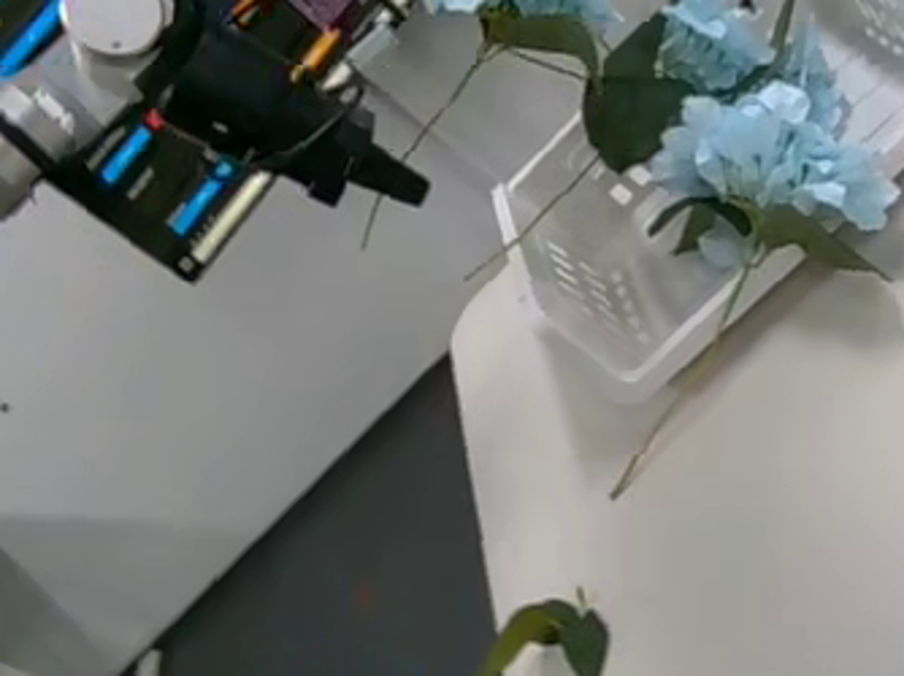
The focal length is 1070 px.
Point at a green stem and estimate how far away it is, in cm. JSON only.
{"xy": [705, 363], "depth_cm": 80.6}
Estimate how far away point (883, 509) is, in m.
0.61
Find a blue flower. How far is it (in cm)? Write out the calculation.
Position in the image: (710, 44)
Endpoints: (681, 74), (740, 14)
Size in the image = sqrt((740 - 681)^2 + (74 - 14)^2) = 84 px
Physical size: about 6.3 cm
Depth = focal length * physical size / size in the image = 1070 * 6.3 / 84 = 80.2 cm
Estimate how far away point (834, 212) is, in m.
0.73
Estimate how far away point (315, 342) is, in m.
2.80
